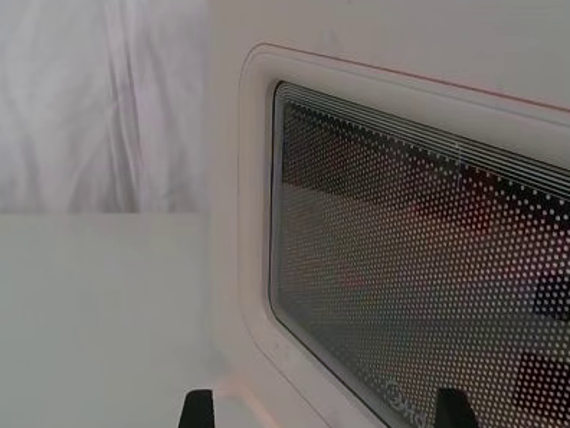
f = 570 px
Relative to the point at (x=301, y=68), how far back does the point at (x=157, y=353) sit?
About 16.1 cm
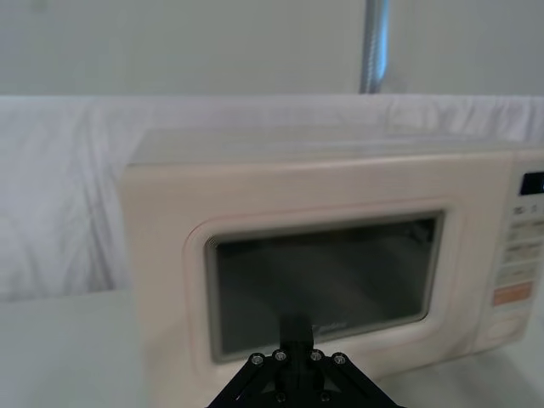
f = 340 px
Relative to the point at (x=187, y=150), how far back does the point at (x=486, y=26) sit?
About 61.9 cm
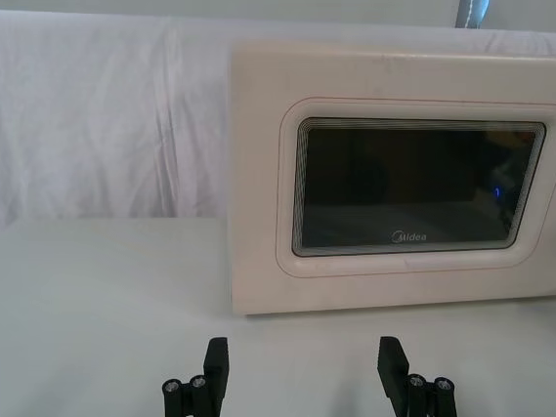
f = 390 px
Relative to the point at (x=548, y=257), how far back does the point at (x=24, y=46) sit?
About 20.6 cm
